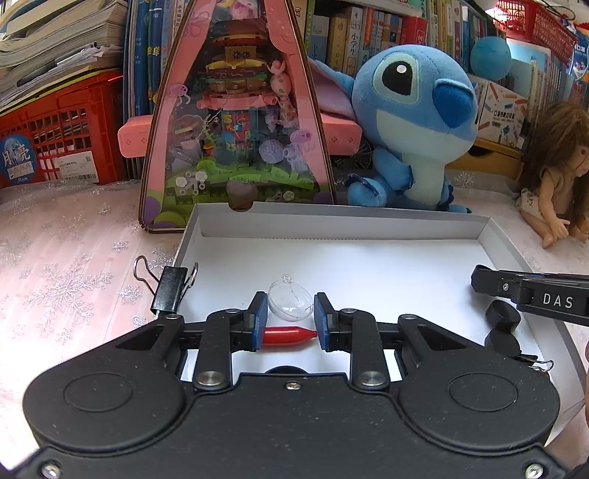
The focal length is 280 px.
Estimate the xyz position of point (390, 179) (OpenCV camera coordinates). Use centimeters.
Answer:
(8.9, -4.8, 23.8)

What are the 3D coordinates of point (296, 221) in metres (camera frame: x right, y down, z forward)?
(0.003, -0.008, 0.227)

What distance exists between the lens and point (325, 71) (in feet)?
0.790

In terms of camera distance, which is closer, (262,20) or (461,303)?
(262,20)

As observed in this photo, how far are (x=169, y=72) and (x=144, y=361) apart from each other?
0.175 metres

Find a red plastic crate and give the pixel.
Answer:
[62, 122]

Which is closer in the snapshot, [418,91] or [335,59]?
[418,91]

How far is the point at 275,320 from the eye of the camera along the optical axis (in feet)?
0.534

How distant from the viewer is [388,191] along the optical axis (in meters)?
0.238

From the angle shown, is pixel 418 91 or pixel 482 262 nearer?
pixel 418 91

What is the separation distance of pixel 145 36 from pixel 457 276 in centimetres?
39.4

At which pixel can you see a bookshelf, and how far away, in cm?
(368, 33), 26.5 cm

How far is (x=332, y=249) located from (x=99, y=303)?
0.191 metres

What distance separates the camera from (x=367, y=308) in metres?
0.185

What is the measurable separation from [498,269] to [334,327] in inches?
9.19

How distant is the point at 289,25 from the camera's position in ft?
0.470

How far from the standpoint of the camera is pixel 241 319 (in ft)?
0.342

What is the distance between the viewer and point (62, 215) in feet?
0.715

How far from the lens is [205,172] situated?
0.704 feet
